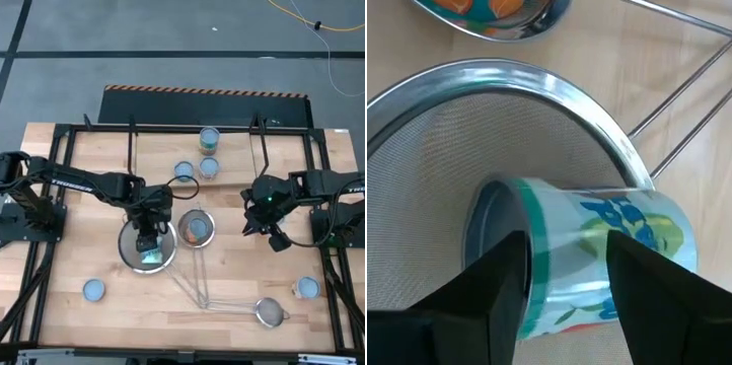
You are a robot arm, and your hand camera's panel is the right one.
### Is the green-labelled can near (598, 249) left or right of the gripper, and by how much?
Right by 1.1 cm.

